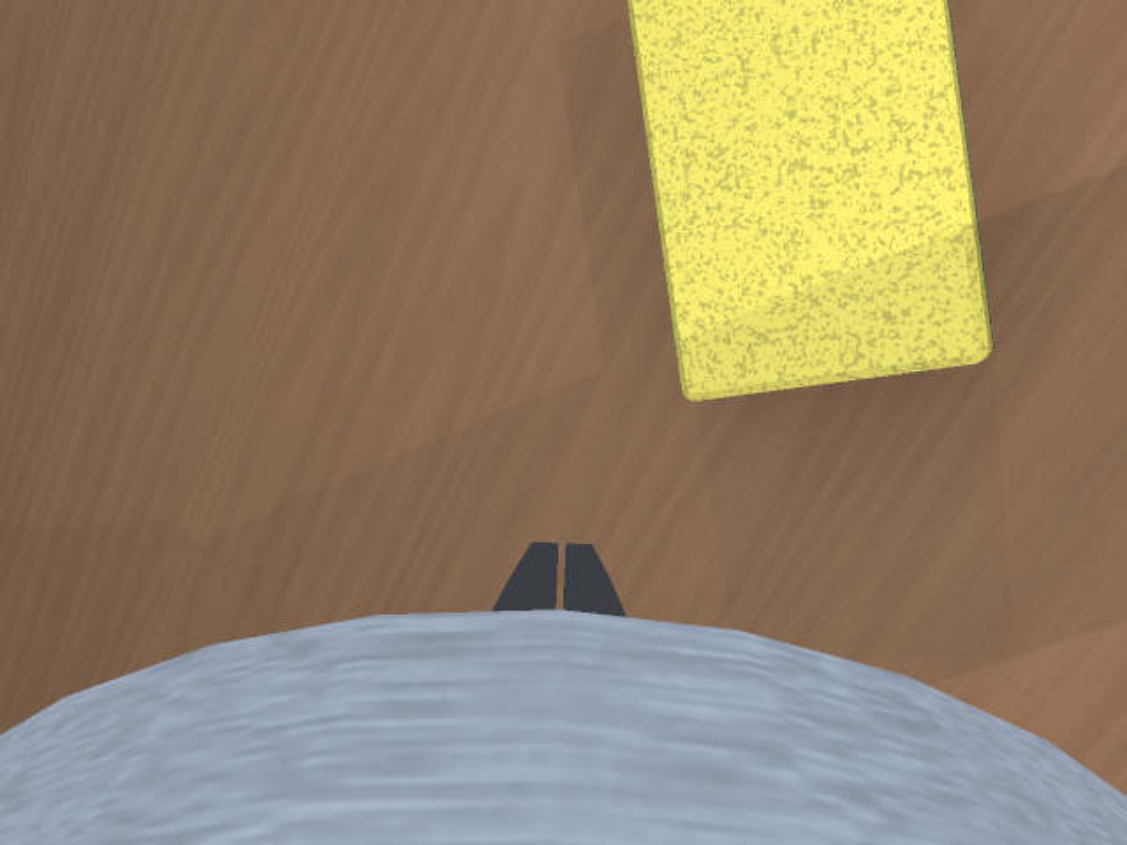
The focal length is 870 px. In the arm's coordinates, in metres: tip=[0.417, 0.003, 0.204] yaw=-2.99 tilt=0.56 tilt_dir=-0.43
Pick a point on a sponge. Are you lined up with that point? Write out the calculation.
Sponge: pixel (810, 191)
Going straight down, the gripper lands at: (802, 447)
Error right in the picture ≈ 0.004 m
Error up in the picture ≈ 0.061 m
Picture right, in the arm's axes = (cos(yaw), sin(yaw)) = (cos(-2.99), sin(-2.99)) = (-0.989, -0.151)
Picture up, in the arm's axes = (-sin(yaw), cos(yaw)) = (0.151, -0.989)
Move = error right × picture right + error up × picture up = 0.004 × (-0.989, -0.151) + 0.061 × (0.151, -0.989) = (0.005, -0.061) m
Target = tip + move = (0.417, 0.003) + (0.005, -0.061) = (0.422, -0.058) m
Length of the move = √(0.005² + (-0.061)²) = 0.061 m
Lined up (within 0.02 m)? 0.061 ≥ 0.02, so no
